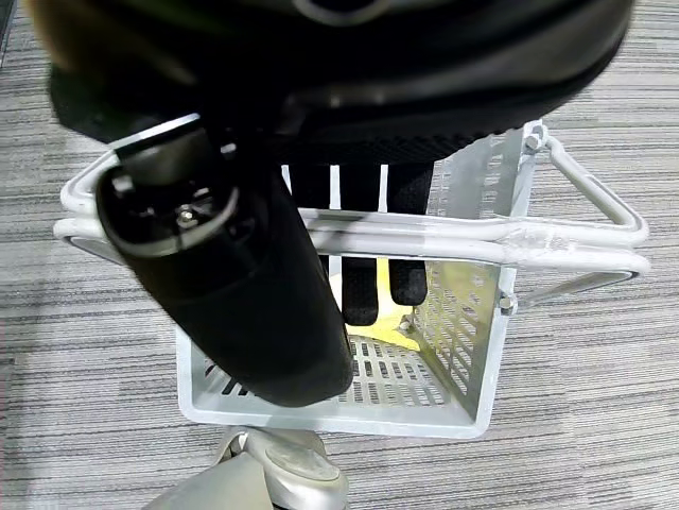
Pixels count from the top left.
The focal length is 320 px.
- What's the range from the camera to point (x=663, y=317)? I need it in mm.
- Roughly 634 mm.
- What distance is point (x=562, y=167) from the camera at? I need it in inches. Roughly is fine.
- 9 in from the camera.
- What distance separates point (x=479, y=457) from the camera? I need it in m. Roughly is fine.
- Depth: 0.57 m.
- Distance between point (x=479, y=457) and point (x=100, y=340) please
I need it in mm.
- Best guess: 720 mm.
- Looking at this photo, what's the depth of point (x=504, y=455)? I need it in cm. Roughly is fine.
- Somewhere near 57 cm.
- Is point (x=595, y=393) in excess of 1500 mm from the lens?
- no
